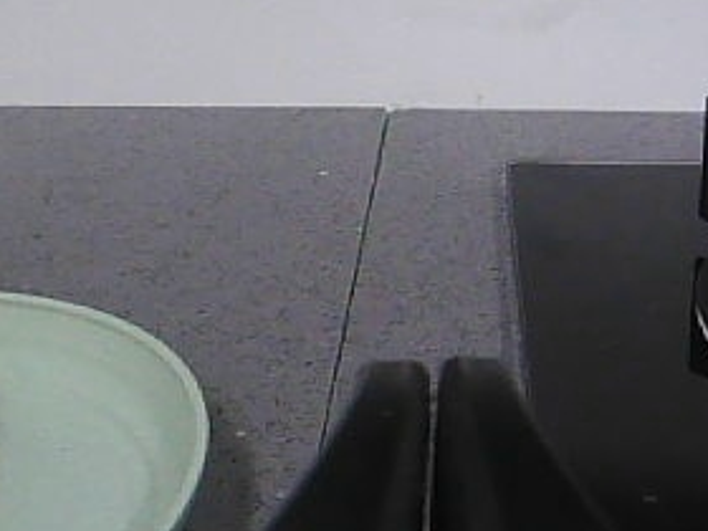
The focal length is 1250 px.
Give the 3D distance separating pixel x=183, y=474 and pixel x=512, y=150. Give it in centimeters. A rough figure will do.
~31cm
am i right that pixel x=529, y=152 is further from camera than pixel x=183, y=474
yes
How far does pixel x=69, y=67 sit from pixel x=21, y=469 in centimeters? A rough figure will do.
~36cm
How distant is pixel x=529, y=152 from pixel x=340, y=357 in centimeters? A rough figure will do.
~21cm
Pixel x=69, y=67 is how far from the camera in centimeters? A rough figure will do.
~67cm
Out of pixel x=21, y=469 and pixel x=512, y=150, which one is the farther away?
pixel x=512, y=150
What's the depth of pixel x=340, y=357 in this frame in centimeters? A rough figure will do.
~42cm
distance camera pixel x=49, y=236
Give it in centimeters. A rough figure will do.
~51cm
